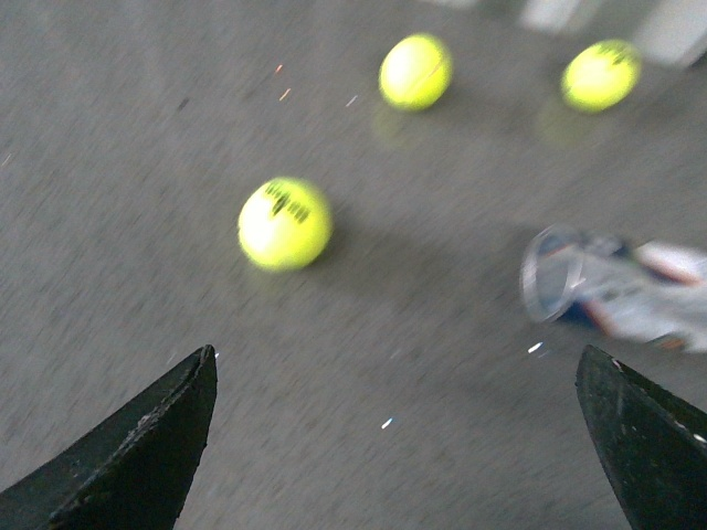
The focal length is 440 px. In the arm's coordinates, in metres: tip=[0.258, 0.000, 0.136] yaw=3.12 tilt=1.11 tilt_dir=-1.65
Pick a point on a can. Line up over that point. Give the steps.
Can: pixel (619, 288)
Going straight down, the gripper lands at: (318, 491)
Offset right in the picture ~ 0.213 m
Offset up in the picture ~ 0.134 m
Picture right, in the arm's axes = (cos(yaw), sin(yaw)) = (cos(3.12), sin(3.12)) = (-1.000, 0.022)
Picture up, in the arm's axes = (-sin(yaw), cos(yaw)) = (-0.022, -1.000)
Move = offset right * picture right + offset up * picture up = 0.213 * (-1.000, 0.022) + 0.134 * (-0.022, -1.000) = (-0.216, -0.129) m
Target = tip + move = (0.258, 0.000) + (-0.216, -0.129) = (0.042, -0.129) m
Length of the move = sqrt((-0.216)**2 + (-0.129)**2) = 0.252 m
Lined up already (within 0.02 m)? 0.252 >= 0.02, so no
